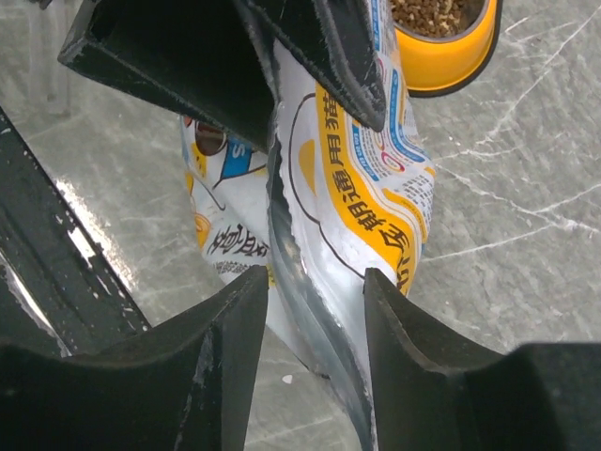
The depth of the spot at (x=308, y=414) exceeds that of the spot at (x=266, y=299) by 25.6 cm.
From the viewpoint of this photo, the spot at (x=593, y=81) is 47.7 cm away.
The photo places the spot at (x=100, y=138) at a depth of 39.2 cm.
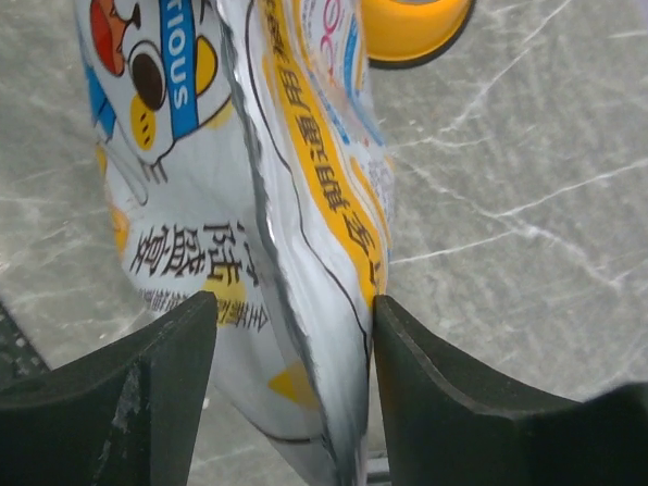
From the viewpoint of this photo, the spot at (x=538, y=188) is 50.1 cm away.
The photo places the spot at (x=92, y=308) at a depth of 34.3 cm.
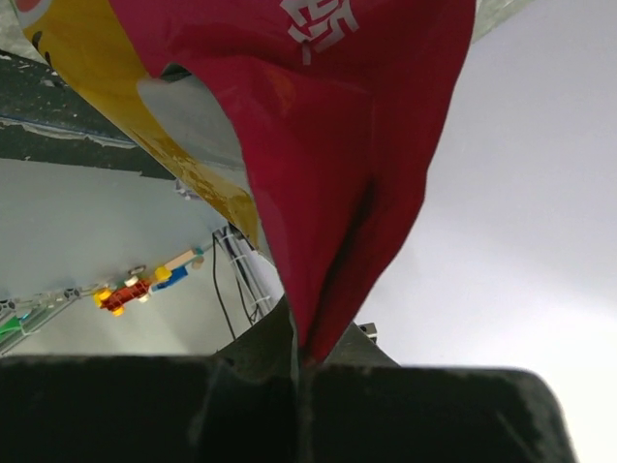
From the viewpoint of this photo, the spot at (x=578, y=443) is 71.4 cm away.
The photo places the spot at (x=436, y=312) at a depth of 80.5 cm.
